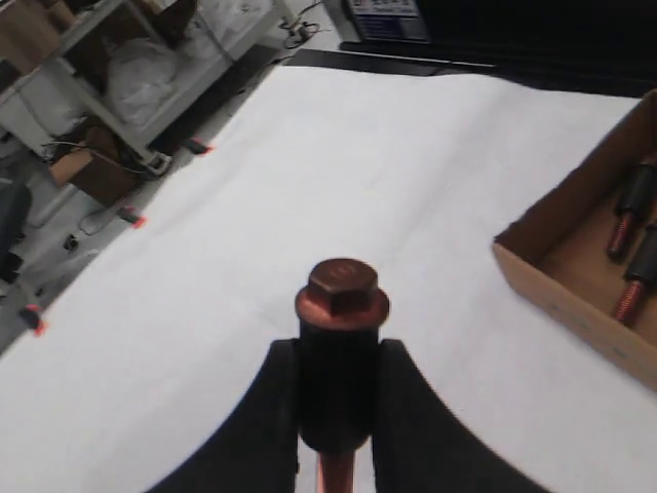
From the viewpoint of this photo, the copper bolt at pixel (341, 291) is 10 cm away.
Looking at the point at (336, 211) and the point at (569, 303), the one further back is the point at (336, 211).
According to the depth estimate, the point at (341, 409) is 11 cm from the camera.
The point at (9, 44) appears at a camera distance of 164 cm.
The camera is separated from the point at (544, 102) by 42 cm.
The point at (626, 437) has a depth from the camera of 26 cm.
